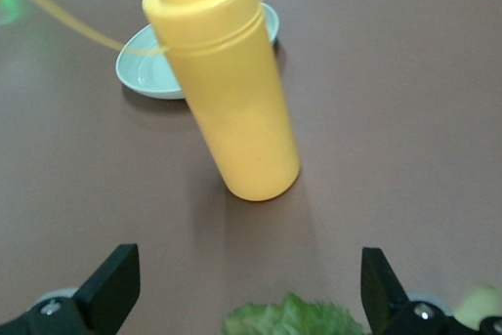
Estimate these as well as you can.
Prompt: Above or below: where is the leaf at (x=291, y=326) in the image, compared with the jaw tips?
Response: The leaf at (x=291, y=326) appears below the jaw tips in the image.

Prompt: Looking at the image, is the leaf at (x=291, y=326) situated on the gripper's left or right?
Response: Easy: right.

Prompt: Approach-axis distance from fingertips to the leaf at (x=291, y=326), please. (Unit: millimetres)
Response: About 36 millimetres.

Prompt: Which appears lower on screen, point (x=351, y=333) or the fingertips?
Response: In the image, point (x=351, y=333) appears lower than the fingertips.

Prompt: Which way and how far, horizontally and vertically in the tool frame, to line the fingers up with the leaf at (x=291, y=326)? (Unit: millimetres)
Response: Go 18 millimetres to the right and 60 millimetres down.

